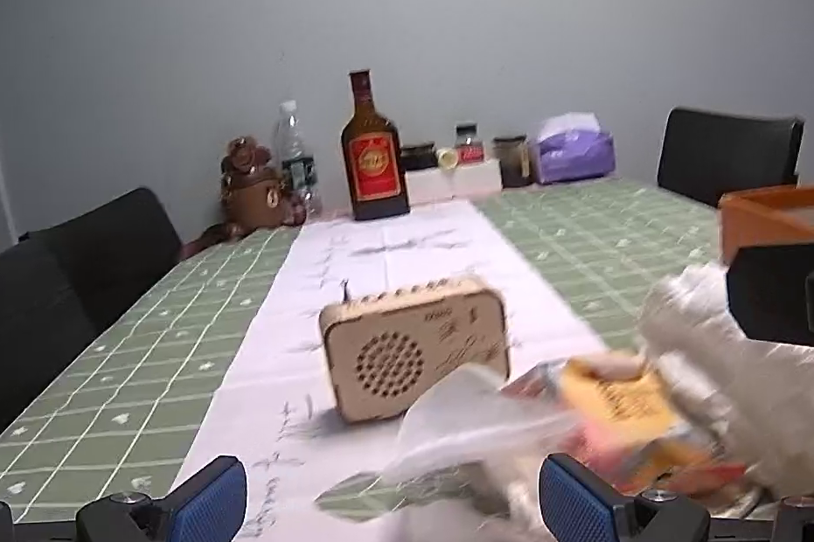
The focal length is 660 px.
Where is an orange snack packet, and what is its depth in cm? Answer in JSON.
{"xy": [623, 406], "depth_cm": 29.2}
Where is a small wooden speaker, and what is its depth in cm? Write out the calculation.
Position in the image: (417, 346)
Opposite edges: (327, 368), (507, 331)
Span in pixels = √((507 − 327)² + (368 − 331)²) = 184 px
Actual span ≈ 11.6 cm
Distance = focal length × actual span / span in pixels = 660 × 11.6 / 184 = 41.6 cm
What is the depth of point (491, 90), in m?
1.21
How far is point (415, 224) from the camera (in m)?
1.02
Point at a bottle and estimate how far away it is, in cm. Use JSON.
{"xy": [375, 155], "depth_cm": 106.6}
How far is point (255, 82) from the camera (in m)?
1.19
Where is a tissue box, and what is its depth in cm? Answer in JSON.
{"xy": [571, 150], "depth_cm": 115.8}
